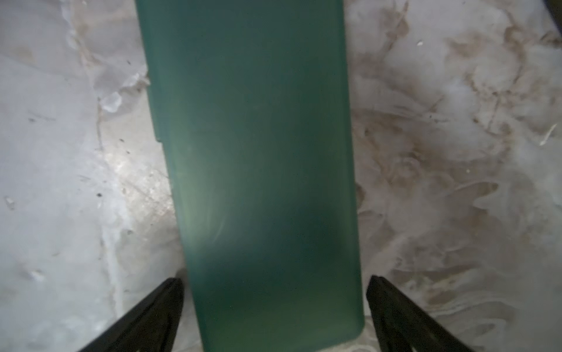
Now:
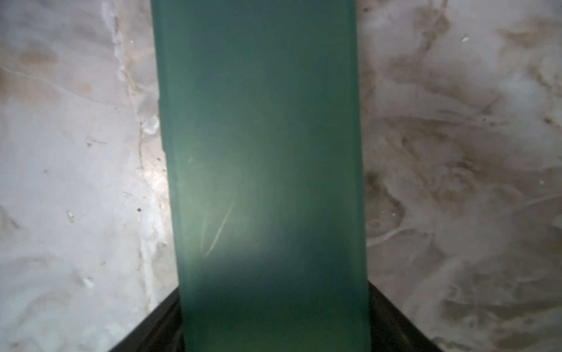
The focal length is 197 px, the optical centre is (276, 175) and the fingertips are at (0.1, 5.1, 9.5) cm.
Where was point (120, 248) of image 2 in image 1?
[77, 237]
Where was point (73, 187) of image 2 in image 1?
[14, 170]
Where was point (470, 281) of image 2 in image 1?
[412, 252]
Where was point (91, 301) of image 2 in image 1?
[42, 296]
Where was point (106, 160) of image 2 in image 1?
[56, 139]
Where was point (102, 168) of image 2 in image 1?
[50, 148]
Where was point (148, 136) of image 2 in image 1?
[108, 114]
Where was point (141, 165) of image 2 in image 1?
[100, 146]
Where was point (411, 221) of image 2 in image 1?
[370, 204]
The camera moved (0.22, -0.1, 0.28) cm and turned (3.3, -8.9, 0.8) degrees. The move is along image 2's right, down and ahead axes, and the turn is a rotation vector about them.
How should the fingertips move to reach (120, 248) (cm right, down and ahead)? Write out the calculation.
In image 1: (77, 237)
Lens distortion: small
Without the rotation = (77, 237) rotated by (-3.3, 8.9, -0.8) degrees = (129, 243)
Shift in x = 129 - 120 = 9 px, too small to triangulate
Depth by eye ~ 9.5 cm
Right of the camera ~ -7.6 cm
Down from the camera ~ 3.3 cm
Offset = (right, down, depth) - fingertips = (-7.6, 3.3, 9.5) - (0.1, 5.1, 9.5) = (-7.7, -1.8, 0.0) cm
Between the fingers? no
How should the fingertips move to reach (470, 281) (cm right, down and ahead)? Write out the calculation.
In image 1: (412, 252)
Lens distortion: small
Without the rotation = (412, 252) rotated by (-3.3, 8.9, -0.8) degrees = (469, 275)
Shift in y = 275 - 281 = -6 px, too small to triangulate
Depth by eye ~ 10.0 cm
Right of the camera ~ 9.8 cm
Down from the camera ~ 5.0 cm
Offset = (right, down, depth) - fingertips = (9.8, 5.0, 10.0) - (0.1, 5.1, 9.5) = (9.7, -0.1, 0.5) cm
Between the fingers? no
